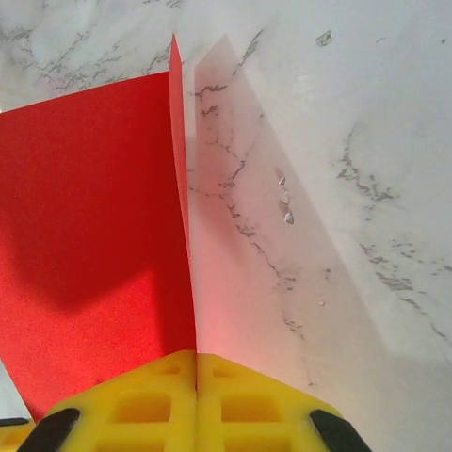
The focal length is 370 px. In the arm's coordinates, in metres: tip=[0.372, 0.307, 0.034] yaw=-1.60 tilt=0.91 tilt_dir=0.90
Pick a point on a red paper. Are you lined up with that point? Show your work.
Red paper: at (49, 200)
Going straight down, the gripper lands at: (243, 358)
Error right in the picture ≈ -0.052 m
Error up in the picture ≈ 0.047 m
Picture right, in the arm's axes = (cos(yaw), sin(yaw)) = (cos(-1.60), sin(-1.60)) = (-0.029, -1.000)
Picture up, in the arm's axes = (-sin(yaw), cos(yaw)) = (1.000, -0.029)
Move = error right · picture right + error up · picture up = -0.052 · (-0.029, -1.000) + 0.047 · (1.000, -0.029) = (0.049, 0.051) m
Target = tip + move = (0.372, 0.307) + (0.049, 0.051) = (0.421, 0.358) m
Length of the move = √(0.049² + 0.051²) = 0.071 m
Lined up (within 0.02 m)? 0.071 ≥ 0.02, so no
